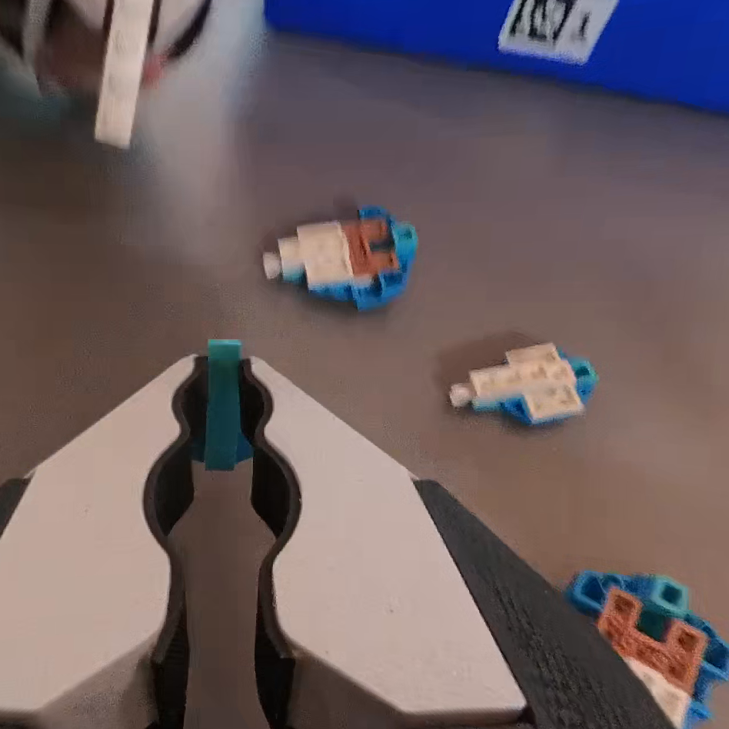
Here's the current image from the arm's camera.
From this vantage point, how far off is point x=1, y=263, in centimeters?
Point x=1, y=263 sits 20.8 cm from the camera.
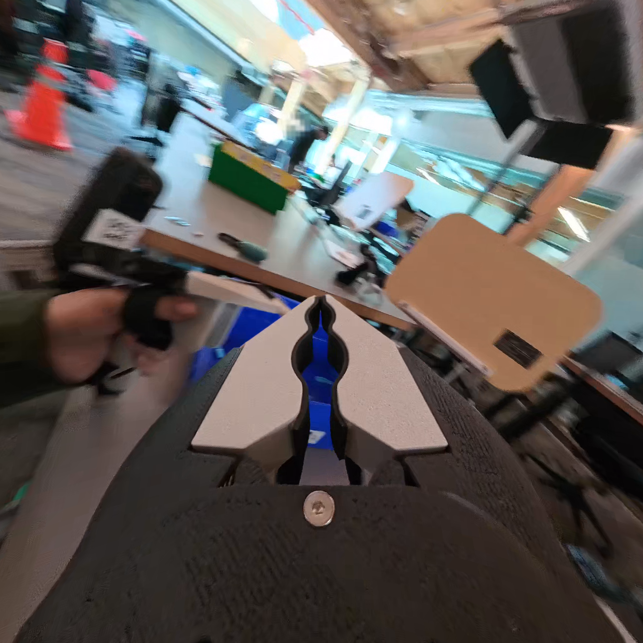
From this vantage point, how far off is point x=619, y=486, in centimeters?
Point x=619, y=486 sits 160.6 cm from the camera.
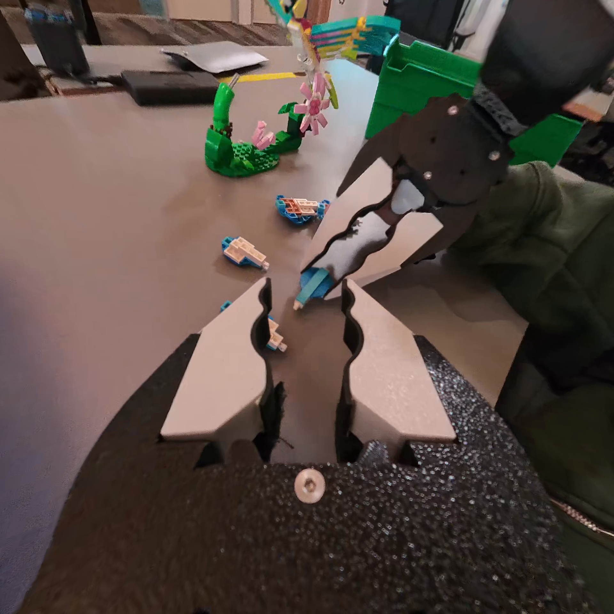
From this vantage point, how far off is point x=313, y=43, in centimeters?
Point x=313, y=43 sits 27.6 cm from the camera.
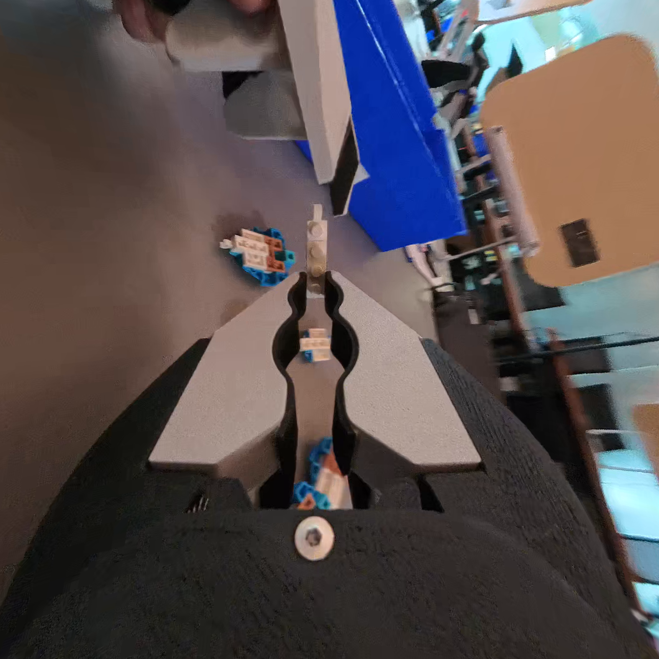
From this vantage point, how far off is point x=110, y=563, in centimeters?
Point x=110, y=563 sits 4.9 cm from the camera.
